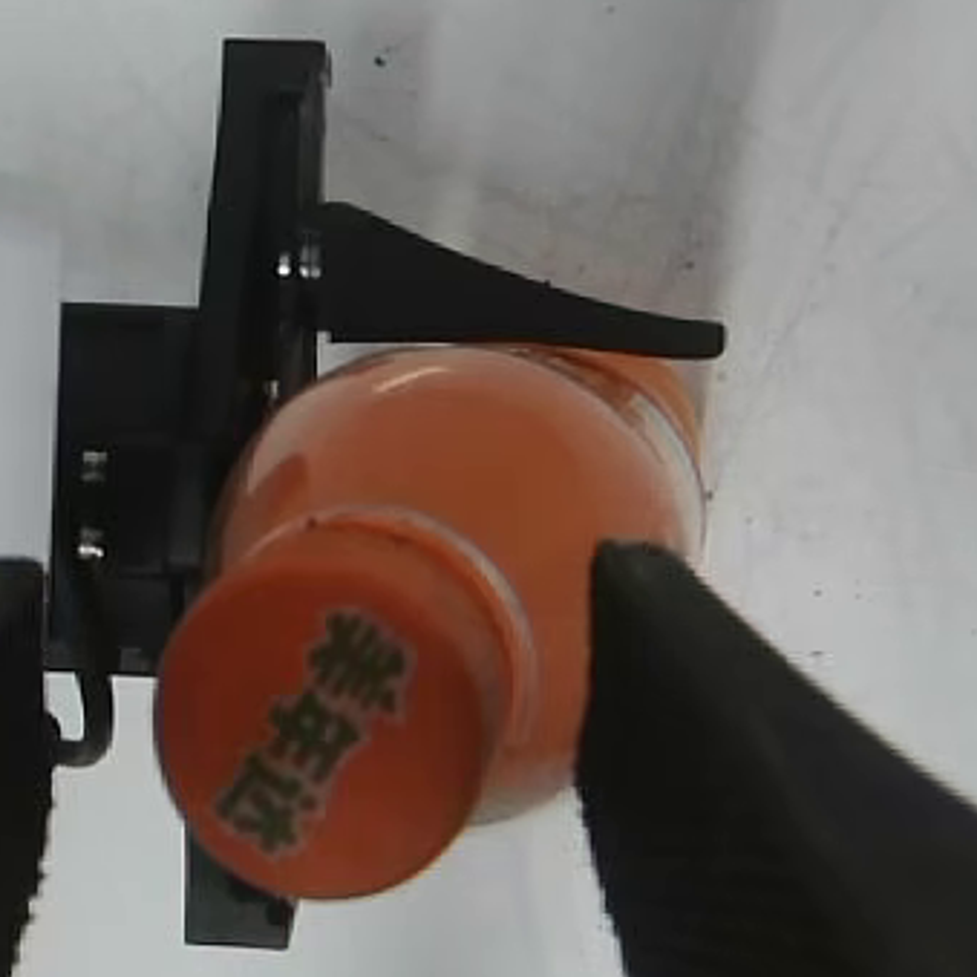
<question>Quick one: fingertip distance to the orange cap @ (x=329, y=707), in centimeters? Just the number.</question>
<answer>0.8</answer>
